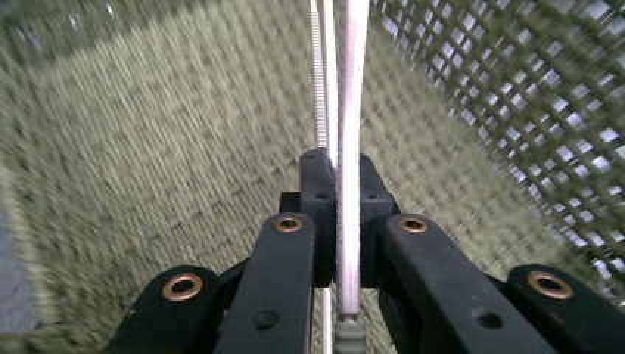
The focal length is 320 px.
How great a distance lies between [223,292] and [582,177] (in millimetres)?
215

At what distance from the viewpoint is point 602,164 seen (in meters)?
0.175

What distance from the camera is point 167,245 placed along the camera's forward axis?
184 mm

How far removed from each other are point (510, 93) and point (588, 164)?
0.059 metres

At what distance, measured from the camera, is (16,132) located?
0.152m

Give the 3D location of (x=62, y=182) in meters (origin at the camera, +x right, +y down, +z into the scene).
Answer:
(-0.136, 0.003, 0.173)

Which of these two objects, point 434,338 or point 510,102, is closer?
point 434,338

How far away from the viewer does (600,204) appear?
0.185 meters

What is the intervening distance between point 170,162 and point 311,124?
0.313 ft

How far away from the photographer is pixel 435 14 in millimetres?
217

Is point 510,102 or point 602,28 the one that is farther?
point 510,102

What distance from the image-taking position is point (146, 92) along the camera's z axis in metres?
0.215

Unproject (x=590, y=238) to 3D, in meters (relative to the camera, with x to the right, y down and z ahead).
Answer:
(0.174, 0.038, 0.199)

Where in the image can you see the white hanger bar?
(350, 148)

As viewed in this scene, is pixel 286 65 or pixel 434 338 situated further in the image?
pixel 286 65

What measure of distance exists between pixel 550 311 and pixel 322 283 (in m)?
0.050

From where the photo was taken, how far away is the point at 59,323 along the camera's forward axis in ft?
0.368

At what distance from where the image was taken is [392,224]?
0.078 metres
